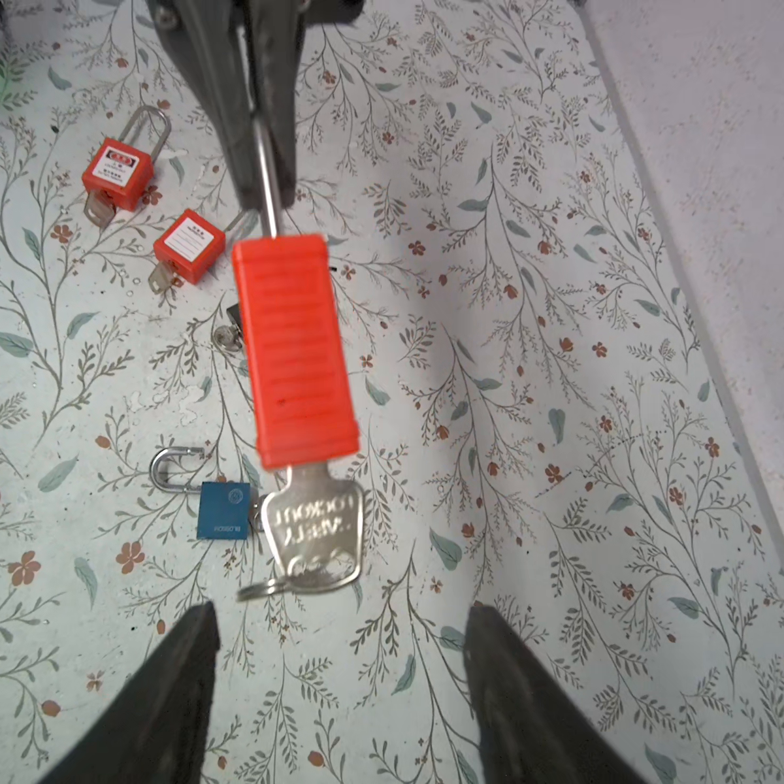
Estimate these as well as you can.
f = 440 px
Q: If the blue padlock at <223, 496> were slid sideways to the farther side edge of the photo, which edge would it reach, left or right?
A: right
Q: Viewing the camera frame correctly, on which side of the gripper is the blue padlock at <223, 496>, right or left?
A: left
Q: Scanning this photo from top to bottom, which do you reach first, the blue padlock at <223, 496> or the red padlock at <119, 172>?
A: the red padlock
Q: Suppose the image is rotated 180 degrees. Which of the red padlock at <119, 172> or the blue padlock at <223, 496> would end up nearer the top edge?
A: the blue padlock
